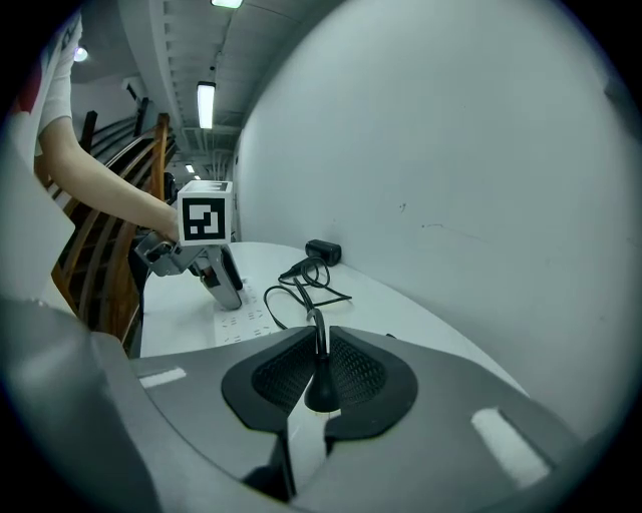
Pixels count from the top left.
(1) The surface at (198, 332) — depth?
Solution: 0.196 m or so.
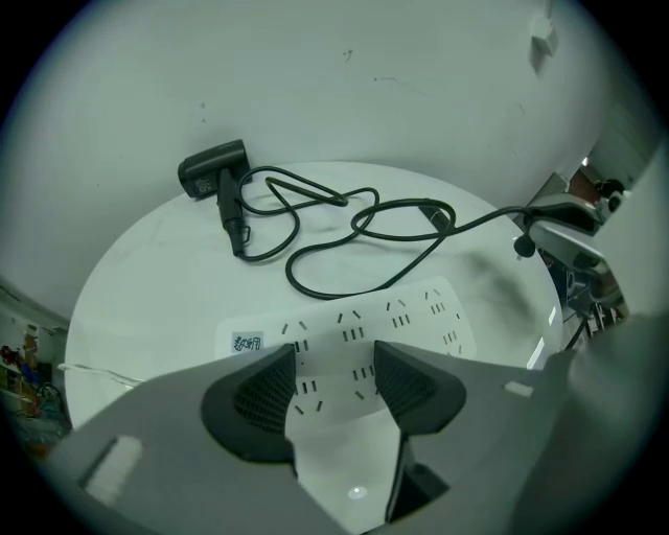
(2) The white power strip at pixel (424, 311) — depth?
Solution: 0.123 m or so.
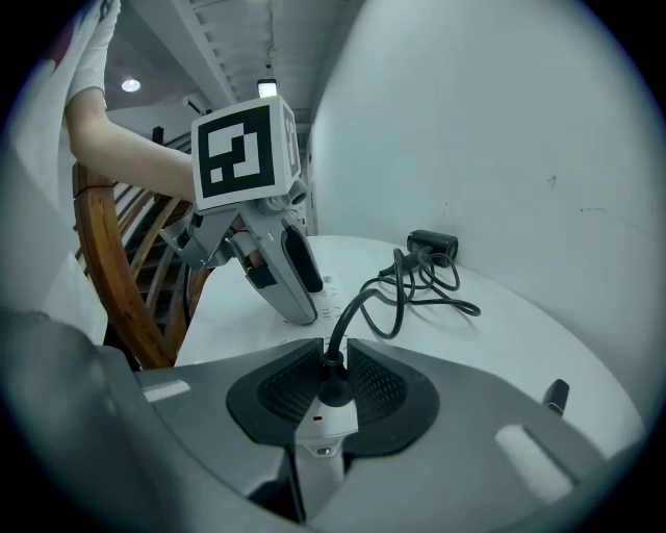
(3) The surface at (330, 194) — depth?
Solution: 1.564 m or so.
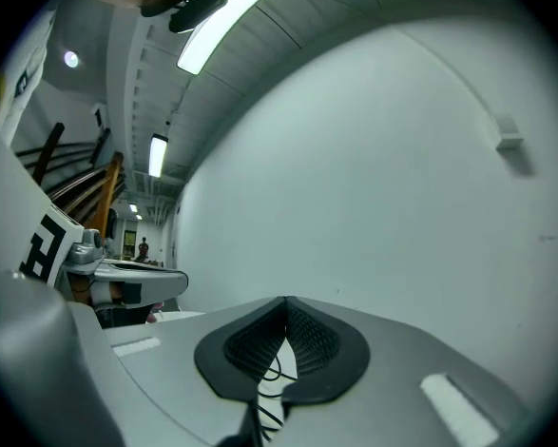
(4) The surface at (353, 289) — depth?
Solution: 0.327 m or so.
